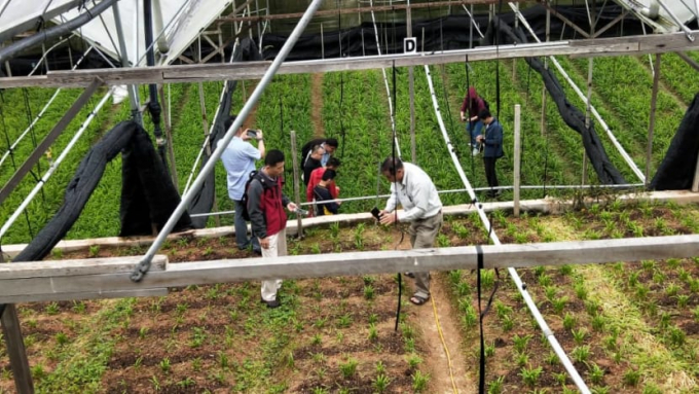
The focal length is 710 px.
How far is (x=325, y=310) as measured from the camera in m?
6.63

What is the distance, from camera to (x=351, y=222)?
322 inches

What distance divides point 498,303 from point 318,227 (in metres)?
2.51

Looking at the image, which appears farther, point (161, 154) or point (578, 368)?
point (161, 154)

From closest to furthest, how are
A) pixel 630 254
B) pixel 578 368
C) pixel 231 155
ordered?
pixel 630 254, pixel 578 368, pixel 231 155

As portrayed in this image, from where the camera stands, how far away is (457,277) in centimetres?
694

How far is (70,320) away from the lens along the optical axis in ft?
21.8

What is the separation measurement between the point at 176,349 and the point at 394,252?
3250 millimetres

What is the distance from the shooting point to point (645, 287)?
21.6 ft

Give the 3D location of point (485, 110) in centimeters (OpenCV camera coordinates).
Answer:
(174, -110, 906)

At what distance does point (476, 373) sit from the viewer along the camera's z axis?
226 inches

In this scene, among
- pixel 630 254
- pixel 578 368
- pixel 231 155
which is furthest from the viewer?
pixel 231 155

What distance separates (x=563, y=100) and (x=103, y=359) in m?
6.83

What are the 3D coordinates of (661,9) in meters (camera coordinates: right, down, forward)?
(4.11, -2.46, 9.34)

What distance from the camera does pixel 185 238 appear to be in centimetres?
798

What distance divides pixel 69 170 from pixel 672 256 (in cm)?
984

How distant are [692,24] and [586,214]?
30.3 ft

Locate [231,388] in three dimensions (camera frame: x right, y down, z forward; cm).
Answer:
(-93, 152, 563)

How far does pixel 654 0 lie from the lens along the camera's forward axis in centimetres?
892

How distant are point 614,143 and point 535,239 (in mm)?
3006

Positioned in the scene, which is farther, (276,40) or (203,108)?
(276,40)

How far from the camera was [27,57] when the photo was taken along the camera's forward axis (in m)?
17.8

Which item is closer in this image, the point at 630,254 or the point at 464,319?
the point at 630,254
